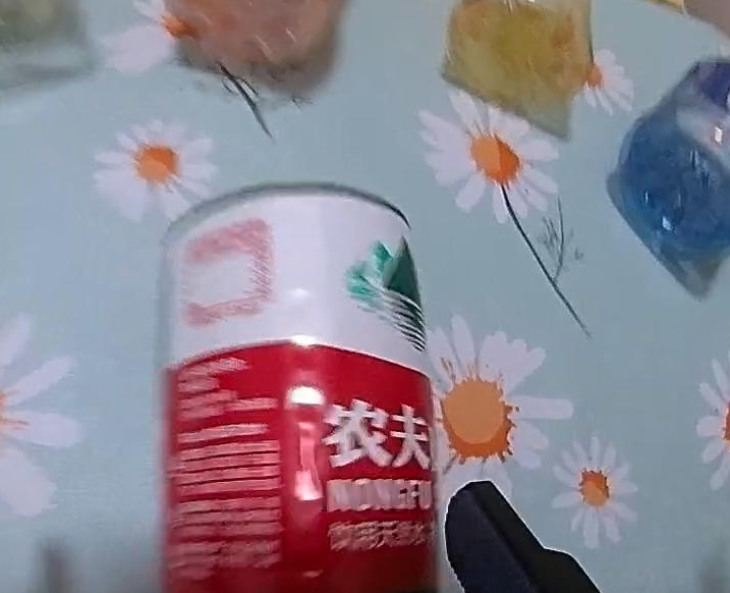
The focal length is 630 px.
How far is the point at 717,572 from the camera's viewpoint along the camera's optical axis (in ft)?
0.727

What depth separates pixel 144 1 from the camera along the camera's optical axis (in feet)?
0.764

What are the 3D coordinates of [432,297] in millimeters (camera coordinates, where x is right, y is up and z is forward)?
(23, 0, 218)

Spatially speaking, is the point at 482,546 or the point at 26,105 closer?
the point at 482,546

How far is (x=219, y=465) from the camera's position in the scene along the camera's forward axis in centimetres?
13.0

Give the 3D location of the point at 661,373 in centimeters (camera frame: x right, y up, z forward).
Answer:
(13.1, -3.1, 25.1)

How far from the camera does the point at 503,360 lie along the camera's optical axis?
219 millimetres

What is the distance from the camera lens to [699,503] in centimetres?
23.3

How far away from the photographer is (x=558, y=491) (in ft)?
0.693

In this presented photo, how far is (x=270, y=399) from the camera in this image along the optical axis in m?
0.132

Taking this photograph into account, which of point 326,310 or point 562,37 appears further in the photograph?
point 562,37

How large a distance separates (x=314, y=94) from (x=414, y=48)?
0.197 ft

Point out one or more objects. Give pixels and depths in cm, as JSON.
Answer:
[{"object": "red-and-white Nongfu cup", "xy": [298, 424], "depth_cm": 13.0}]

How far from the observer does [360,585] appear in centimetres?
12.3

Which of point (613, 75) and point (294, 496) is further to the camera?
point (613, 75)

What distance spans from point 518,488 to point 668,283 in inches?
5.15

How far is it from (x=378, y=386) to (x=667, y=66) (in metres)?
0.320
